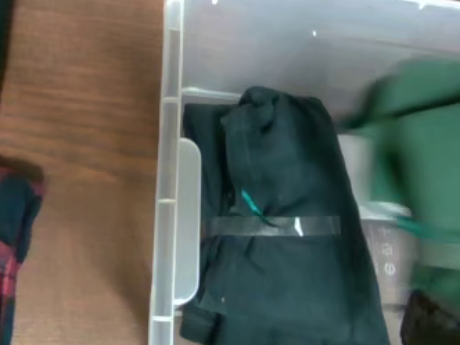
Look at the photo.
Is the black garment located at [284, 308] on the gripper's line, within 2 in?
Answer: no
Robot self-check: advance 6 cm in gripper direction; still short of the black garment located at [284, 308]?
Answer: yes
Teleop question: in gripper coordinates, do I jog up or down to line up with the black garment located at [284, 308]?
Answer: down
